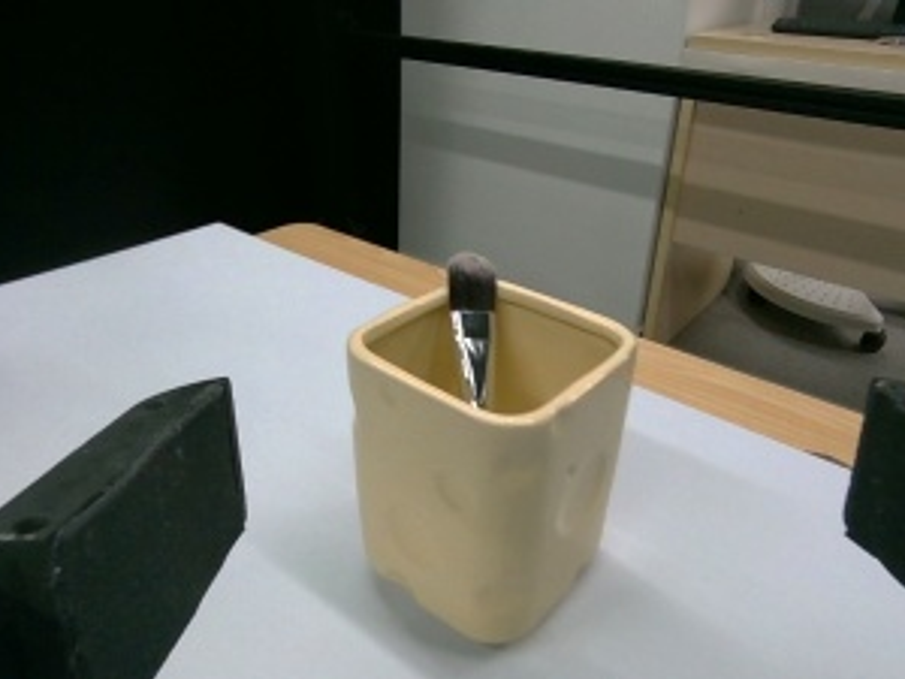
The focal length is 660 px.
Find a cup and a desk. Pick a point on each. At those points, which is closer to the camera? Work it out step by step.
Cup: pixel (487, 454), depth ~ 19.2 cm
Desk: pixel (888, 167), depth ~ 116.1 cm
Comparison: 19.2 < 116.1
Answer: cup
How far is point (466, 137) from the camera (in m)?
1.68
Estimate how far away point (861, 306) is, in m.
1.71
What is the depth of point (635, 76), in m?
1.06
